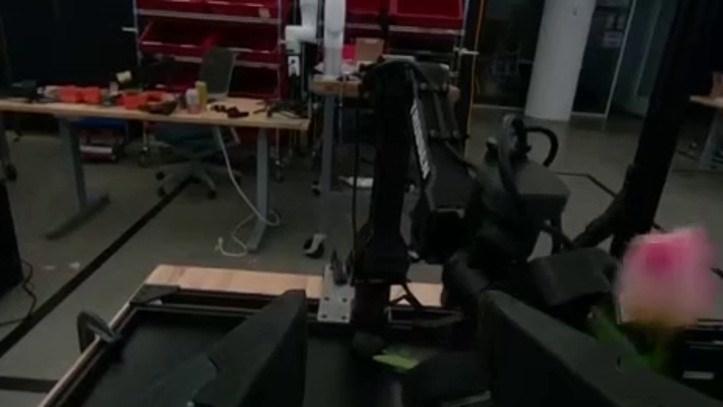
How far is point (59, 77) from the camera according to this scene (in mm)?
3917

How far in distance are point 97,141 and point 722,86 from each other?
20.299 ft

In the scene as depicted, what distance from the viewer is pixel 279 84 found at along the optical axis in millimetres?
3595

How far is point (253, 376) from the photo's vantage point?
67 millimetres

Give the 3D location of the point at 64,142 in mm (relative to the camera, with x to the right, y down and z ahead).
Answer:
(-1931, -394, 3247)

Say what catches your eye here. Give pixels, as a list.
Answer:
- pale pink tulip (666,275)

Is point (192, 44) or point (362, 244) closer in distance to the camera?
point (362, 244)

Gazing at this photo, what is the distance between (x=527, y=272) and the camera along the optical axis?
343 millimetres

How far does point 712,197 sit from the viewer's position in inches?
181.88

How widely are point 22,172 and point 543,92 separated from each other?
17.561ft

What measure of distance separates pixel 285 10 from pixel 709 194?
413.1cm

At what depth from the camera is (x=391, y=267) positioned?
0.739m

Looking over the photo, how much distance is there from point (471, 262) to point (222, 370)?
346 mm

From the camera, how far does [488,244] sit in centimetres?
37.5

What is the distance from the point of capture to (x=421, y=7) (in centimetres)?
452.8

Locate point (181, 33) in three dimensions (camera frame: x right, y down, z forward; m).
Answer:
(-1.386, -1.302, 3.907)

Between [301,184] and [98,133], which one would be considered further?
[98,133]

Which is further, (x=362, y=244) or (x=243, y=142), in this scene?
(x=243, y=142)
